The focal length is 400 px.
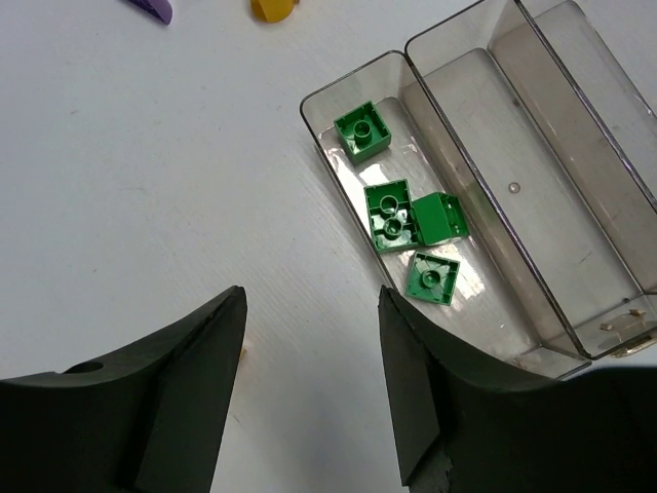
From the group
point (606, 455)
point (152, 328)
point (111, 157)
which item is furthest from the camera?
point (111, 157)

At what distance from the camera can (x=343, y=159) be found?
12.54 inches

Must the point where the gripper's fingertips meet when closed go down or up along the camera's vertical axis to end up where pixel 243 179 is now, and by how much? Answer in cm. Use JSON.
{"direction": "up", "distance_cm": 7.6}

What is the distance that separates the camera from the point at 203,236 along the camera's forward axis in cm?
32.8

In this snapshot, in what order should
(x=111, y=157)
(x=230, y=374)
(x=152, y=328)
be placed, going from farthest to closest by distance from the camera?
(x=111, y=157) > (x=152, y=328) > (x=230, y=374)

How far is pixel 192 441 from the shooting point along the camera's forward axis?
0.308 feet

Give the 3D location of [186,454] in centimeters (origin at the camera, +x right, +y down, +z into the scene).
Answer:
(-3.2, 4.5, 8.9)

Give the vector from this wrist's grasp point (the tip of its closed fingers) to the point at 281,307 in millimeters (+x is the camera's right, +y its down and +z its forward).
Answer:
(-30, 26, 164)

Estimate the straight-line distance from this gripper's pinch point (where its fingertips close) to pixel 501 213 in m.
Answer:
0.15

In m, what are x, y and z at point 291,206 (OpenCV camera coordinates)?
(-0.030, -0.036, 0.321)

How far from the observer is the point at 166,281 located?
12.89 inches

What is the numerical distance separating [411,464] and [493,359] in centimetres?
3.3

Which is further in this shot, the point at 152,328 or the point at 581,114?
the point at 152,328

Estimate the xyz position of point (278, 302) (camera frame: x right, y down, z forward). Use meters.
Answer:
(-0.039, 0.039, 0.314)

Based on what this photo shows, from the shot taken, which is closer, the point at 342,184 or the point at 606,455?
the point at 606,455

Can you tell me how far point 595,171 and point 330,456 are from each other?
0.28 meters

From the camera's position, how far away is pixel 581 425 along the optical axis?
0.122ft

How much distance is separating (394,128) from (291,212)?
0.10m

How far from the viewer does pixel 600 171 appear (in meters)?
0.27

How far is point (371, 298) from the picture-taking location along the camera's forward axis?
306mm

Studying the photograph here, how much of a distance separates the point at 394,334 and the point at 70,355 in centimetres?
32.3

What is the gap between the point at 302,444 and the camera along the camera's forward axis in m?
0.30

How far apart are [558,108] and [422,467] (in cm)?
27.7

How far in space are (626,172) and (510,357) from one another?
0.14m

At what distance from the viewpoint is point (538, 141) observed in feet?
0.99

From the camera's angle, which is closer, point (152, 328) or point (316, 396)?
point (316, 396)

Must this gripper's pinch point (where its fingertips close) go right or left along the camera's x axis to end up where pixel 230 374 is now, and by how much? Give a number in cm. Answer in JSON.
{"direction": "left", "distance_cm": 2.5}
